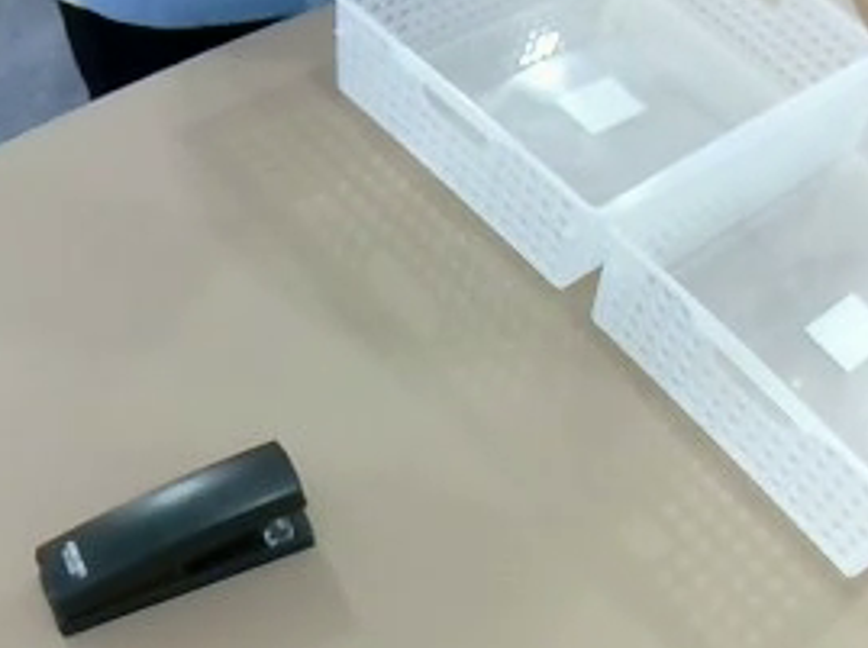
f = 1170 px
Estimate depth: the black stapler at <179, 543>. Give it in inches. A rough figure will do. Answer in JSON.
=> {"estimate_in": 19}
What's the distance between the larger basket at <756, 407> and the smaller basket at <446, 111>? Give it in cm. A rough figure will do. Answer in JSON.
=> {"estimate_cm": 22}
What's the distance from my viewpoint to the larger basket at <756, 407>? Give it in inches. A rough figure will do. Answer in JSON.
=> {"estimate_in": 21}
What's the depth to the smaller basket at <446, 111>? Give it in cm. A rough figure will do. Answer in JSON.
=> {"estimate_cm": 59}
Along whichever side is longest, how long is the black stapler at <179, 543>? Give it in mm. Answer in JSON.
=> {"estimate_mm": 114}
